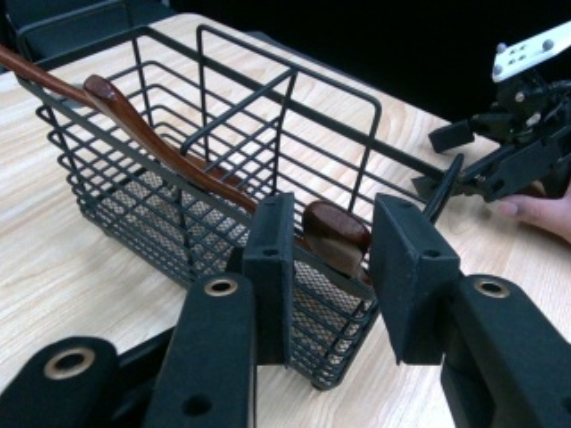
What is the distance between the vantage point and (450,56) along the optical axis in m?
1.177

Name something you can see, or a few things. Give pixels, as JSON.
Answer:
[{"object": "basket", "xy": [190, 134]}]

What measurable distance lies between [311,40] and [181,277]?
1430 mm

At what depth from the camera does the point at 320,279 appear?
0.276 m

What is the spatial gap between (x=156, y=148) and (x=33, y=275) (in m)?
0.196

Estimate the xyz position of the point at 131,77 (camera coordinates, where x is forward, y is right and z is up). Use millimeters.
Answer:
(436, -173, 153)

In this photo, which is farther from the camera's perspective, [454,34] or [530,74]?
[454,34]

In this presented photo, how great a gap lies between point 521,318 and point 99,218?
0.273 m

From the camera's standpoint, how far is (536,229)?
1.102 feet

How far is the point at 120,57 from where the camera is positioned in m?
0.464

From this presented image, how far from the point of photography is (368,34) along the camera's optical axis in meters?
1.318

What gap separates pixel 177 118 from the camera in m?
0.392

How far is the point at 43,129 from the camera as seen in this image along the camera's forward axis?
0.361 meters

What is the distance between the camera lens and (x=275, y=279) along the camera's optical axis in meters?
0.077

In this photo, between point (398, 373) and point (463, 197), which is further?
point (463, 197)

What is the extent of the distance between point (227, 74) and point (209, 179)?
0.094 m

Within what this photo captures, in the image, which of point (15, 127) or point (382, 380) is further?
point (15, 127)

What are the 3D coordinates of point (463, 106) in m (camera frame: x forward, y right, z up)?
(1.240, 0.580, 0.353)
